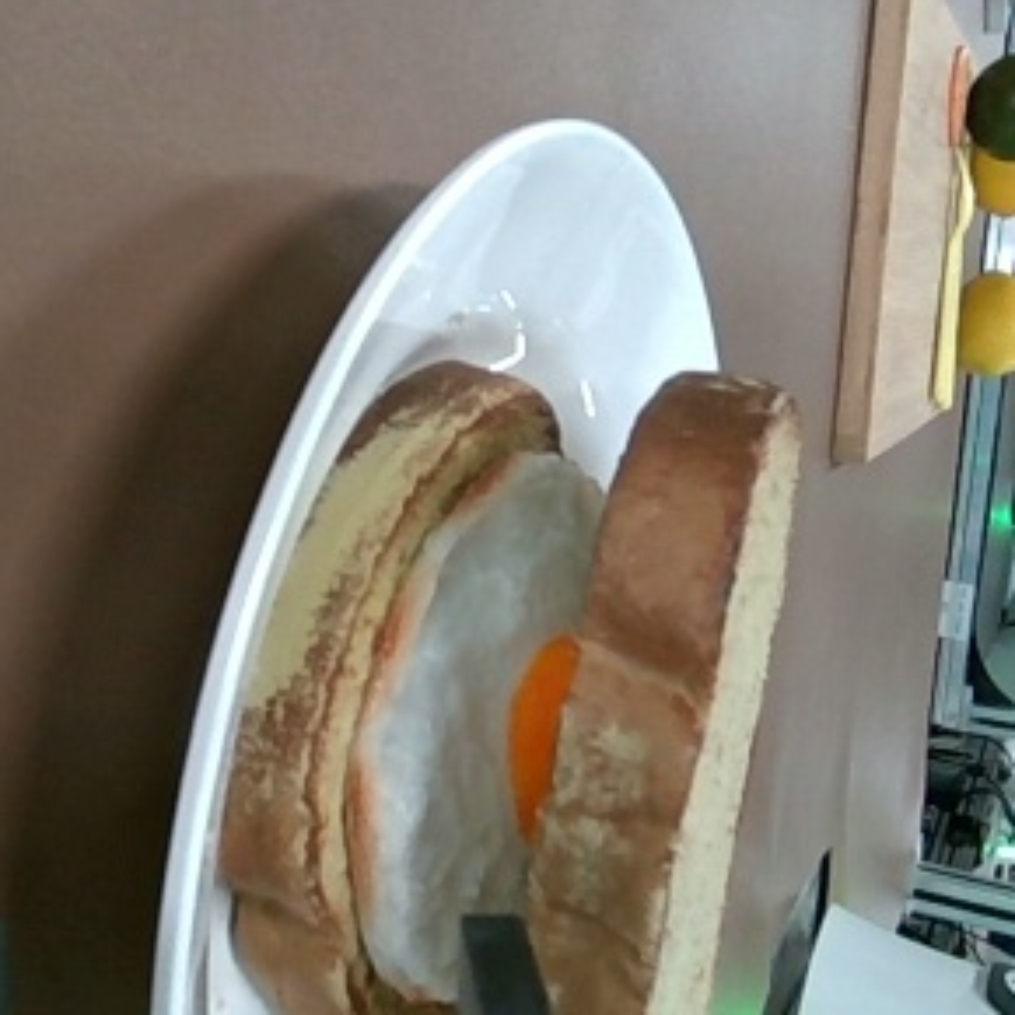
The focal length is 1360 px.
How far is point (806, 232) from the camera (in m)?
0.55
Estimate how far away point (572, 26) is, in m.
0.30
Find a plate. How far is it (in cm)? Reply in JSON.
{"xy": [551, 271], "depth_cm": 24.0}
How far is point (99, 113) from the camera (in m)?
0.17
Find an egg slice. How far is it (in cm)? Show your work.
Position in the image: (495, 586)
Edges: (405, 991), (512, 459)
Size in the image = sqrt((512 - 405)^2 + (991 - 459)^2) = 543 px
Real size: about 8.3 cm
Depth = focal length * real size / size in the image = 1360 * 8.3 / 543 = 20.8 cm
